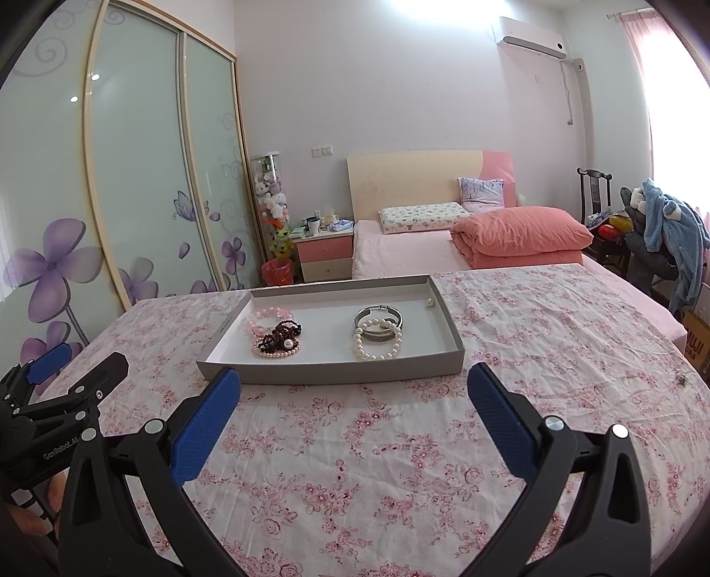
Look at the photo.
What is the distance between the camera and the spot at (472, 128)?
About 1.967 meters.

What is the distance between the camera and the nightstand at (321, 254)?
About 2.136 meters.

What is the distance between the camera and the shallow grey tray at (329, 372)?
About 0.287 meters.

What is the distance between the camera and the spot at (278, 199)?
About 2.124 meters.

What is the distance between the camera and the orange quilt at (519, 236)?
About 1.079 meters.

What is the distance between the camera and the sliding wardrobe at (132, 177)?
About 0.901 meters.

